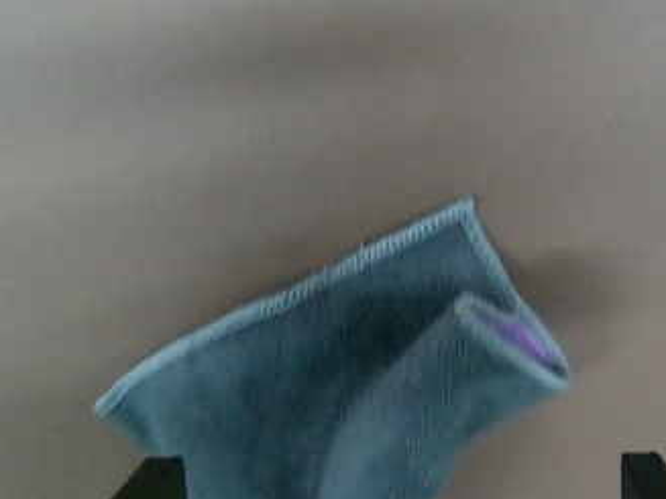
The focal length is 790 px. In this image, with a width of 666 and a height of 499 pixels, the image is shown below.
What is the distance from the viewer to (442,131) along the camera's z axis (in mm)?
273

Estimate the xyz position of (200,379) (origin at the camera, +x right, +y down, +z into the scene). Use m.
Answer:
(-0.049, 0.049, 0.320)

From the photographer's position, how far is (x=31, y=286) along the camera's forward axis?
1.077 feet

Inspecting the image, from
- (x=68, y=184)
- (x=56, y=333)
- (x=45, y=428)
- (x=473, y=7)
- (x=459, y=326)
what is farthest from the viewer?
(x=45, y=428)

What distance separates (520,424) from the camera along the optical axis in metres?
0.321

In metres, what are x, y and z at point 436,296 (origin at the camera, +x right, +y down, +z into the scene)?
(0.040, 0.018, 0.298)

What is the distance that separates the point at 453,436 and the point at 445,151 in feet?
0.342

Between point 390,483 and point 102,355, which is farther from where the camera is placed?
point 102,355

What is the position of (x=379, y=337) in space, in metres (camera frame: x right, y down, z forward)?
(0.019, 0.033, 0.308)

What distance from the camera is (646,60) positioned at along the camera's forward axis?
9.84 inches

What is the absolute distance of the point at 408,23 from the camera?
25.9cm

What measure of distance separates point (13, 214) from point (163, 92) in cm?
7.9

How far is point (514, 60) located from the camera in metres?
0.258

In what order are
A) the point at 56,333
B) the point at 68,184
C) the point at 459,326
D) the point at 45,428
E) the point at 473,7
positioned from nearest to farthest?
the point at 473,7 → the point at 459,326 → the point at 68,184 → the point at 56,333 → the point at 45,428

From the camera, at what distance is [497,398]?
289 mm

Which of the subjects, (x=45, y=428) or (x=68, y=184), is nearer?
(x=68, y=184)

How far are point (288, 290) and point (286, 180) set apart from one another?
4.4 cm

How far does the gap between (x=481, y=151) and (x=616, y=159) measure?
48mm

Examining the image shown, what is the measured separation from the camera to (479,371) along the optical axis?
280 mm

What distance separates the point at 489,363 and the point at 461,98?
9.4 centimetres

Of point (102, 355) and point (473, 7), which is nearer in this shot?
point (473, 7)

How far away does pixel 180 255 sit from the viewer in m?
0.312

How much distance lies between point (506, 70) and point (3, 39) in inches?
6.84
